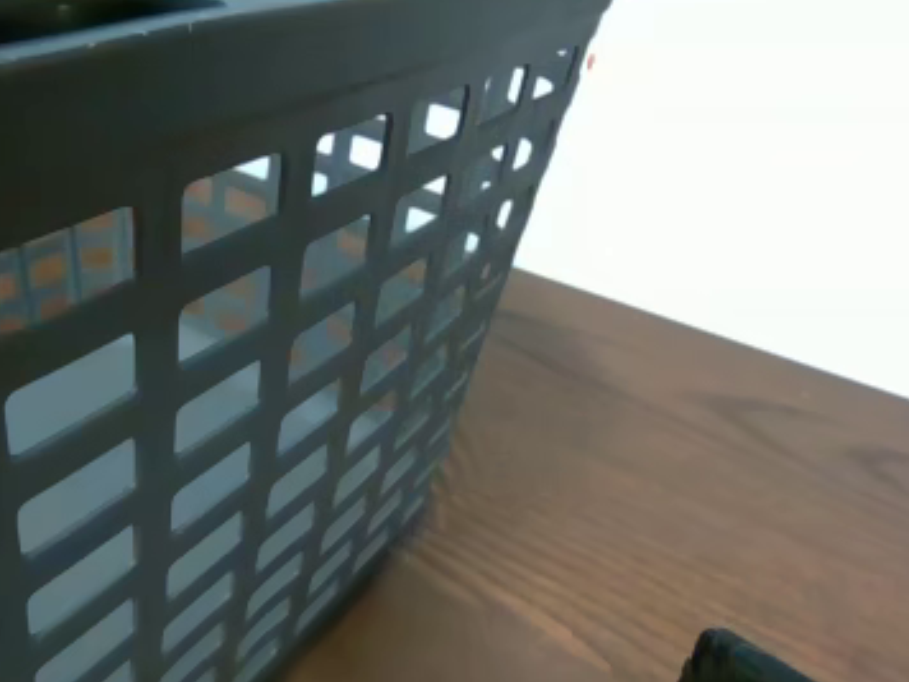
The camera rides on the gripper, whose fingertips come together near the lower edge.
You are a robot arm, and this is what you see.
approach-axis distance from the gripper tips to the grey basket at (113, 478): 66 mm
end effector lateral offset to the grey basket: left by 42 mm
